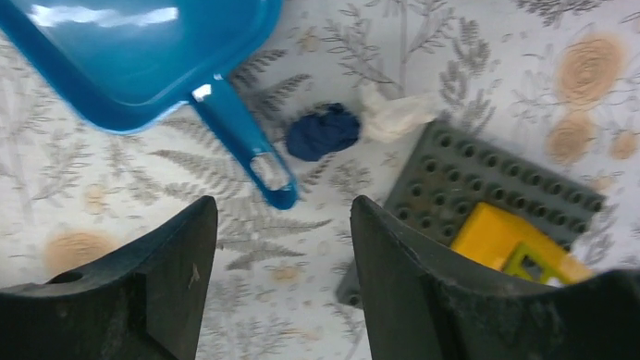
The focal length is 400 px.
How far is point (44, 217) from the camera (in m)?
0.227
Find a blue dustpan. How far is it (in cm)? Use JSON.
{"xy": [135, 9], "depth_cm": 19.4}
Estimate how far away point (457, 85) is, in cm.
22.2
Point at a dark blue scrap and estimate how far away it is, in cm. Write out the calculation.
Pixel: (323, 132)
Endpoints: (288, 149), (356, 117)
Size in the image = √((356 - 288)² + (149 - 117)²) = 75 px
Real size ≈ 3.7 cm
Depth = focal length · real size / size in the image = 400 · 3.7 / 75 = 19.7 cm
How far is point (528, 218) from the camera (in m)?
0.242
